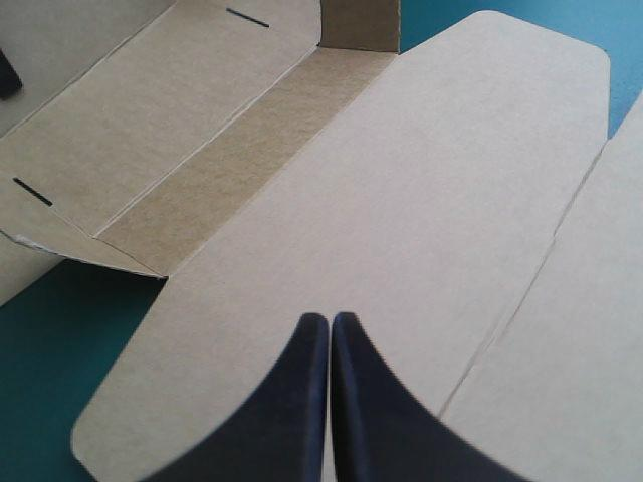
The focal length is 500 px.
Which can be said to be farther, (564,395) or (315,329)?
(564,395)

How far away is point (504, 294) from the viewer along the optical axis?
0.303 m

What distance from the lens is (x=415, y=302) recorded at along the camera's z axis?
305 mm

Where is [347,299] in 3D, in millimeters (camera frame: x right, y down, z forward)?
(17, 52, 310)

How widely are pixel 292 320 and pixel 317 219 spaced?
8.4 cm

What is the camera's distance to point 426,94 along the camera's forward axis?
0.453 m

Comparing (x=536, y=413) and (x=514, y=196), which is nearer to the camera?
(x=536, y=413)

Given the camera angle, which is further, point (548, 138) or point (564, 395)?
point (548, 138)

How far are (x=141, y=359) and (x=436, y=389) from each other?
0.562ft

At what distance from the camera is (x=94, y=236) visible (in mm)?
371

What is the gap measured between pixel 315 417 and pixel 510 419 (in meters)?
0.216

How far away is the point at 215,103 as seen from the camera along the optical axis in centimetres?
47.5

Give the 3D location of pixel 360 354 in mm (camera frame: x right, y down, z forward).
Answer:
(8, 27, 96)

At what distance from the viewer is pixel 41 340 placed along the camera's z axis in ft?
1.034

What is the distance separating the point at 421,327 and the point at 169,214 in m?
0.206

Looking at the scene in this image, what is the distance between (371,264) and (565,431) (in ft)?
0.458

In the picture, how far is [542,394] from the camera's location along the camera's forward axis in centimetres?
26.2

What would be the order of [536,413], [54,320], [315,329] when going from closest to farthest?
[315,329]
[536,413]
[54,320]

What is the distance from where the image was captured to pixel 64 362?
11.93 inches

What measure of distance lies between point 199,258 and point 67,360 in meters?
0.099

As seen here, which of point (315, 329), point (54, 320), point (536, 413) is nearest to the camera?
point (315, 329)

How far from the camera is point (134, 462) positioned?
25.7 centimetres

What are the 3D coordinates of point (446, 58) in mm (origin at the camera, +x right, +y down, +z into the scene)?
(125, -157, 492)
